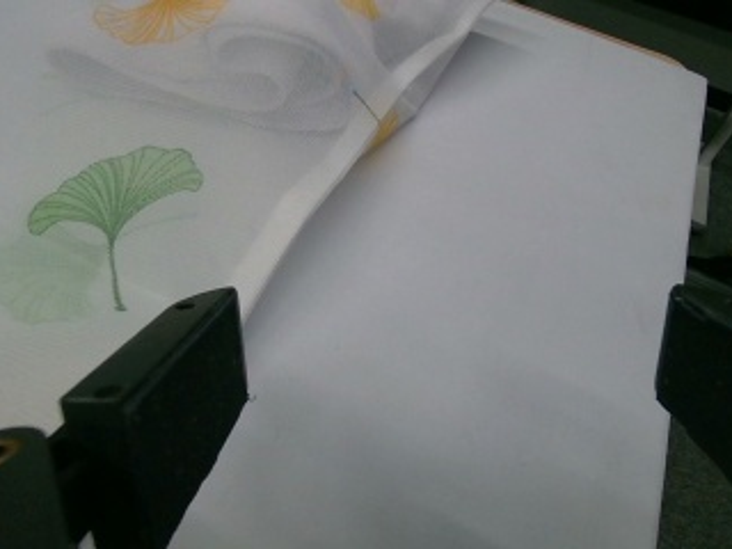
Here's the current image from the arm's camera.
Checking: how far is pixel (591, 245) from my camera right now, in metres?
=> Roughly 0.211 m.
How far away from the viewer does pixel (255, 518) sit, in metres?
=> Roughly 0.124 m.
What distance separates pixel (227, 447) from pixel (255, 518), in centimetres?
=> I get 2.0 cm.
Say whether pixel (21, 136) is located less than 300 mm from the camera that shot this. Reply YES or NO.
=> YES
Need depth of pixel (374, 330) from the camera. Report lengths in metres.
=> It's 0.166 m away.
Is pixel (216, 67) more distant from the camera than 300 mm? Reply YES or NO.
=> NO
